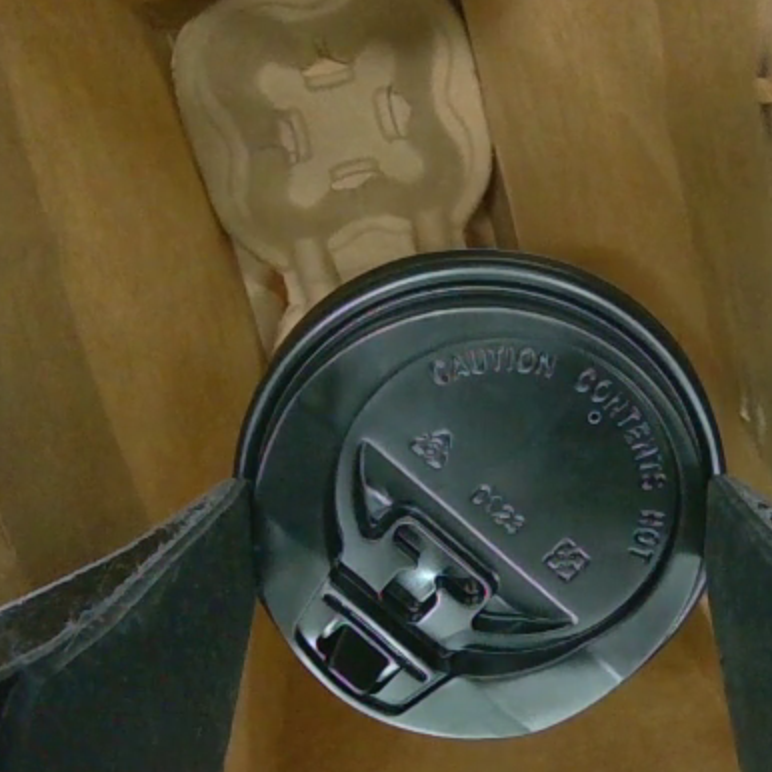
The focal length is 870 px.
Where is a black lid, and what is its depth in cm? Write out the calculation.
Position in the image: (483, 451)
Endpoints: (440, 254), (530, 731)
Size in the image = sqrt((530 - 440)^2 + (731 - 254)^2) = 485 px
Actual size: about 8.4 cm
Distance from the camera = focal length * actual size / size in the image = 870 * 8.4 / 485 = 15.1 cm
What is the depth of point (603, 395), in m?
0.140
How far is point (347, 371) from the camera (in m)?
0.139
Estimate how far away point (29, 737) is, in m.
0.069
